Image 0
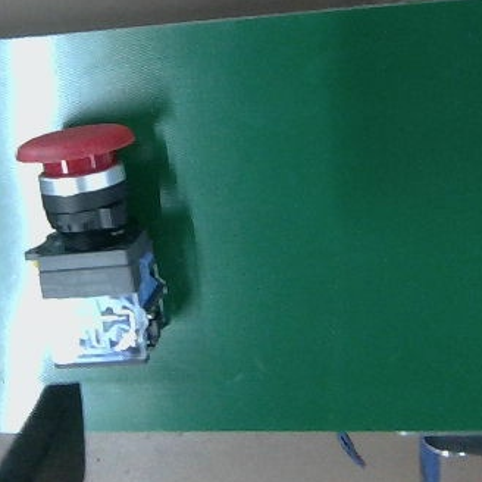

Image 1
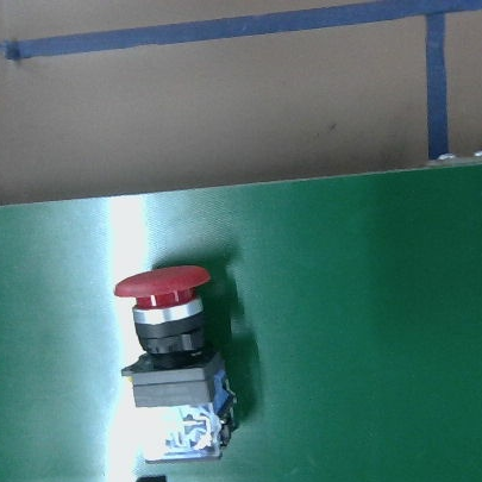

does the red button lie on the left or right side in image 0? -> left
